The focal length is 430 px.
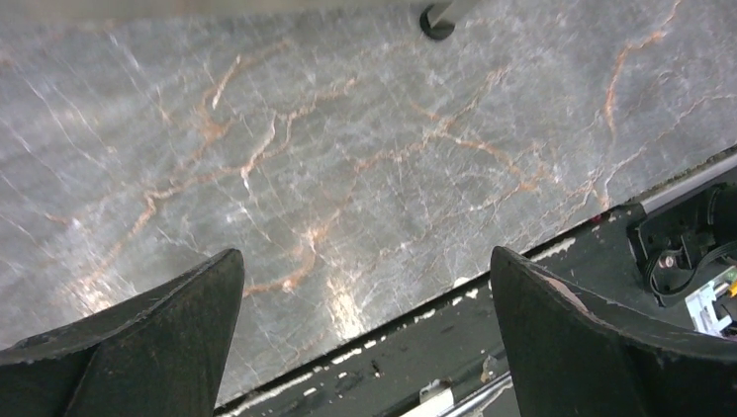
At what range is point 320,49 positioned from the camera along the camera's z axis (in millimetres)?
253

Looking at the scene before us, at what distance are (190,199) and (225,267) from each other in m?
0.11

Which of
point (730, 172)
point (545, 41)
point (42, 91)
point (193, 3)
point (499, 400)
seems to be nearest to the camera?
point (193, 3)

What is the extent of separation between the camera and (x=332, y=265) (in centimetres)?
24.3

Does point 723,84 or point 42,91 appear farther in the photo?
point 723,84

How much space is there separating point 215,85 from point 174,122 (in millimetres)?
29

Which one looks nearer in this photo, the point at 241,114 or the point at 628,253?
the point at 241,114

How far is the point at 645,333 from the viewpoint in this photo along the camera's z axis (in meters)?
0.08

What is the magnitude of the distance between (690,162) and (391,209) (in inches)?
11.23

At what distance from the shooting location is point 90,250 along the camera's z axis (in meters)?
0.20

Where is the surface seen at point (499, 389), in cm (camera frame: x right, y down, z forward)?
(8.2, 11.4, 26.8)

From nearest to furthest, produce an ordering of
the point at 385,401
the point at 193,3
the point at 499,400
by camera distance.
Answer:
the point at 193,3 → the point at 385,401 → the point at 499,400

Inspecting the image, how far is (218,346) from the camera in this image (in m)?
0.12

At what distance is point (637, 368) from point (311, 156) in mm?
201

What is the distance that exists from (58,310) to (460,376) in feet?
0.71

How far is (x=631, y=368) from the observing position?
0.07 m

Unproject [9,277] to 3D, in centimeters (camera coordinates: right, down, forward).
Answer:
(-16.1, 3.1, 19.0)

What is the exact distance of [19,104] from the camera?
19.8 centimetres

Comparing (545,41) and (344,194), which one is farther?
(545,41)

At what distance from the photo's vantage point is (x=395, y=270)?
10.07 inches

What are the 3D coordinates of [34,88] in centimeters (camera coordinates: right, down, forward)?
(-15.8, -5.7, 20.1)

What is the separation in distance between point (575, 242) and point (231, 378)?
24.5 cm

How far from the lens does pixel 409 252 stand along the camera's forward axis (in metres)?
0.26
